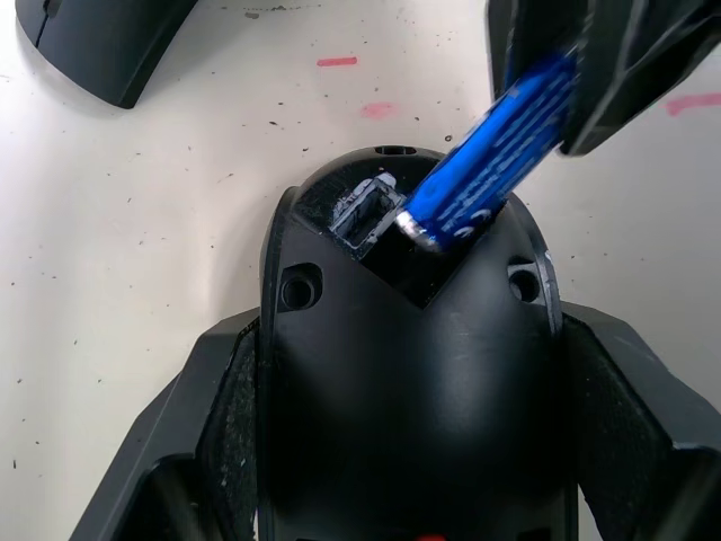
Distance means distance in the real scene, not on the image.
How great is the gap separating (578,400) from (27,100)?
0.169 metres

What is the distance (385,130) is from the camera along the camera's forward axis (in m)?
0.128

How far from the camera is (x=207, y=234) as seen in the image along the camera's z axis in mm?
120

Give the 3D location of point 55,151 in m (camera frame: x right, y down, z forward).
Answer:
(-0.090, -0.035, 0.128)

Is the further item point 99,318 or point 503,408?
point 99,318

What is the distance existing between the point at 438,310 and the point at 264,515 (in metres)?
0.046

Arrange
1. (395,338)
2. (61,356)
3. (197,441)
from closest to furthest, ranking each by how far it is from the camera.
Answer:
1. (197,441)
2. (395,338)
3. (61,356)

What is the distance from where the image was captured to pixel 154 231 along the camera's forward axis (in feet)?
0.396

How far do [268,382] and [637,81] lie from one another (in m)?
0.076

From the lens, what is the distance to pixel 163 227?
12.1 centimetres

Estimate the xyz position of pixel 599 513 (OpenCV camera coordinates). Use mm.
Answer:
(39, 39, 71)

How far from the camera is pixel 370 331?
0.077 metres

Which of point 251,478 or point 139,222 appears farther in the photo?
point 139,222

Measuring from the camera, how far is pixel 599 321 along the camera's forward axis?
78 mm

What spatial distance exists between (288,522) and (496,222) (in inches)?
2.52

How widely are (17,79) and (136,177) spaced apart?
0.181 ft

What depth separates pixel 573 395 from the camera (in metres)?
0.079

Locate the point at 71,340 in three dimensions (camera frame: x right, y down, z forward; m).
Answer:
(-0.075, 0.018, 0.113)

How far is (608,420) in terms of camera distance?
6.6 cm

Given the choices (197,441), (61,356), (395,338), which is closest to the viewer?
(197,441)

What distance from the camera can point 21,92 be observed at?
0.134 m
